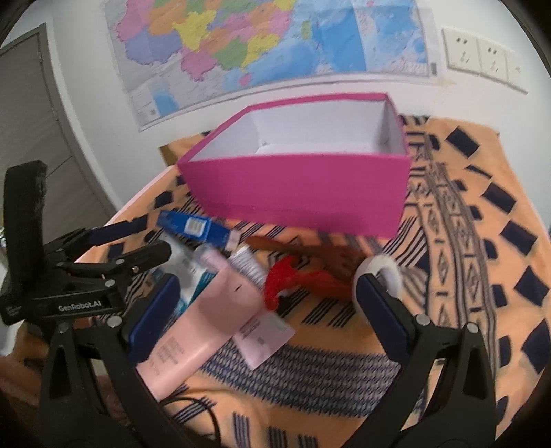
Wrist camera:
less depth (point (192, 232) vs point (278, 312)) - point (278, 312)
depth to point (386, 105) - 29.4cm
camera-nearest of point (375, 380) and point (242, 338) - point (375, 380)
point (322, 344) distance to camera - 15.1cm
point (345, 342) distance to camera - 14.6cm
